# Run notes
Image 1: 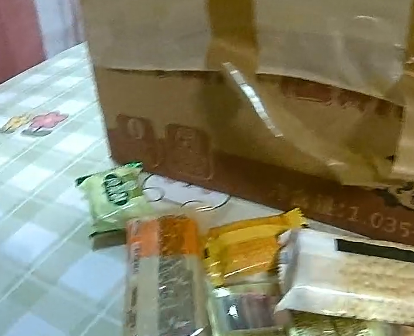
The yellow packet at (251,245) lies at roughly 25 centimeters from the camera.
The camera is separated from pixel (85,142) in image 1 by 39 centimeters.
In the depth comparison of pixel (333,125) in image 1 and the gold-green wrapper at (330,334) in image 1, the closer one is the gold-green wrapper at (330,334) in image 1.
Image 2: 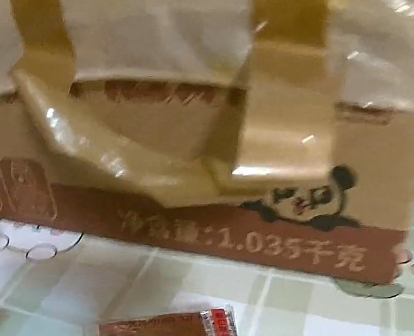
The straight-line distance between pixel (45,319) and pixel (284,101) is 15 centimeters.
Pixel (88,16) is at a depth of 18 centimeters.
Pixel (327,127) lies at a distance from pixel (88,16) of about 11 centimeters.
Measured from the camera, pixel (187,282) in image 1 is 21 centimeters away.
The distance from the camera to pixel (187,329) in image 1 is 18 centimeters.
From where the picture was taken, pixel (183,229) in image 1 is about 24 centimeters away.
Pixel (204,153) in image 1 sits 30 centimeters from the camera.
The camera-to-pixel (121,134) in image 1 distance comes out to 33 centimeters.
